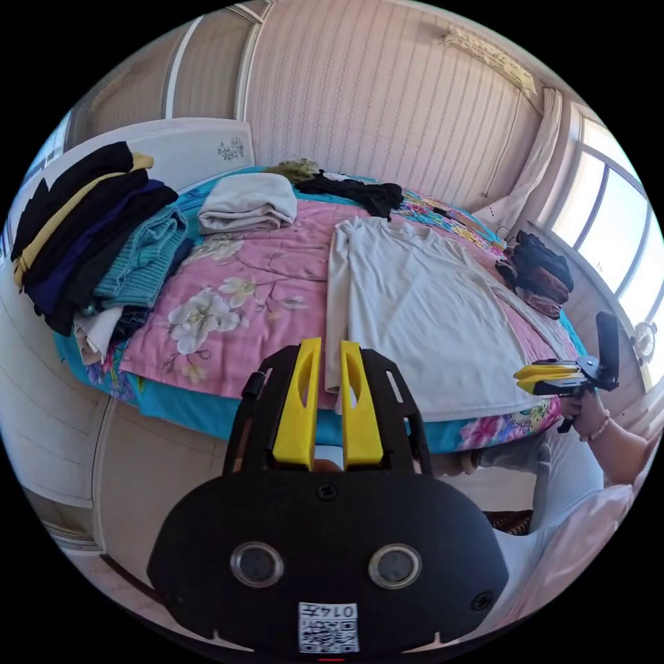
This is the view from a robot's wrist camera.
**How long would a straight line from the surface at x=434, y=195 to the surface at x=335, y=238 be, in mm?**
approx 1808 millimeters

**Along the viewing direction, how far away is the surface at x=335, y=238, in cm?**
Approximately 46.4 centimeters.

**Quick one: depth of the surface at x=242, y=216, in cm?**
It's roughly 41.6 centimeters from the lens.

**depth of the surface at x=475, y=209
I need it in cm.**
145.9 centimeters from the camera.

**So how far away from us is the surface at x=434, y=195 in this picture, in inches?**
It's about 57.4 inches away.

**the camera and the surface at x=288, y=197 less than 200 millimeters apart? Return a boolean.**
false

